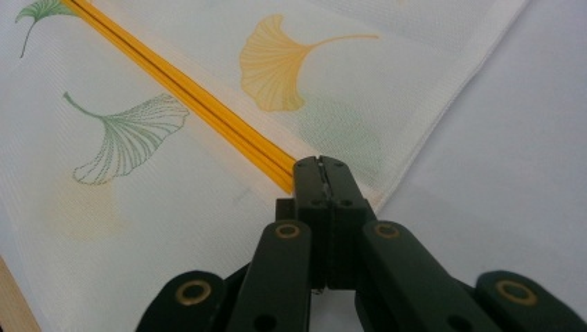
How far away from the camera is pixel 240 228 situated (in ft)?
0.331

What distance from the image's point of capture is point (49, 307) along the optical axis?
10.9cm

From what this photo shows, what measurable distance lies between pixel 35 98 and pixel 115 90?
0.054 meters

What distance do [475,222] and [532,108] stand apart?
48 millimetres

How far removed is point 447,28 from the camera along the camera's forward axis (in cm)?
12.6

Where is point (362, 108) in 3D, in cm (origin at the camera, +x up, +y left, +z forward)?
(2.4, -2.9, 12.6)

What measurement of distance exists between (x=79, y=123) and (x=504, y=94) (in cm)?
19.3

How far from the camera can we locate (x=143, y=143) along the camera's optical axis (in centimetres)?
13.8

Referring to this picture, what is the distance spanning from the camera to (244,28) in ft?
0.498

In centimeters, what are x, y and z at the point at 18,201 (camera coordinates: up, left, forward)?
(-1.7, 13.1, 14.3)

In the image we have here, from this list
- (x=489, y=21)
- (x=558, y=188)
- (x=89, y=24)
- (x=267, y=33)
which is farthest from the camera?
(x=89, y=24)

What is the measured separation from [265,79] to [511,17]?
106mm

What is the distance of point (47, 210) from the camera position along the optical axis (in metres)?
0.133

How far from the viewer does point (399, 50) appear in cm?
12.8

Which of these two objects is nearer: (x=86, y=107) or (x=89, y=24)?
(x=86, y=107)

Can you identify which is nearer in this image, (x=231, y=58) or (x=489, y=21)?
(x=489, y=21)

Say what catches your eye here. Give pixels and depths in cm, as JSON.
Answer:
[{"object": "zipper", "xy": [206, 104], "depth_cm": 14.4}]

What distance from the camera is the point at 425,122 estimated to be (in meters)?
0.118
